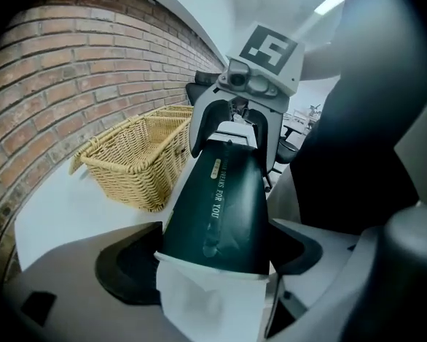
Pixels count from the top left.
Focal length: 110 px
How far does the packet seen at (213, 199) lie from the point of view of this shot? 9.6 centimetres
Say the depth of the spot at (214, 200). 9.5 centimetres
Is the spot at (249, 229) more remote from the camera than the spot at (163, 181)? no
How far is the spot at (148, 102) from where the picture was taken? 52.9 centimetres
